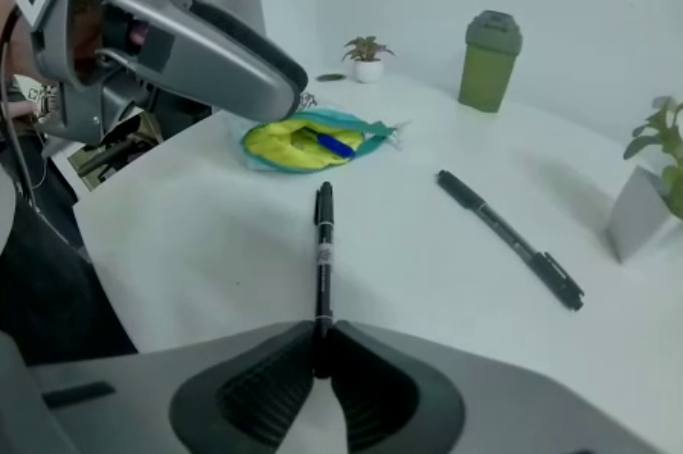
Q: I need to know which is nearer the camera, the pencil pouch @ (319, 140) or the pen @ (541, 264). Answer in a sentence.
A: Looking at the pencil pouch @ (319, 140) and the pen @ (541, 264), what sits nearer the lens is the pen.
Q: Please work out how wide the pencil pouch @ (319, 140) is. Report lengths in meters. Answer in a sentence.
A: The pencil pouch @ (319, 140) measures 0.060 meters across.
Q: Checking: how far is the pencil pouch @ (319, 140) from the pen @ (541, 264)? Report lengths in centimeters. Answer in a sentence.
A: Between the pencil pouch @ (319, 140) and the pen @ (541, 264), the distance is 21.2 centimeters.
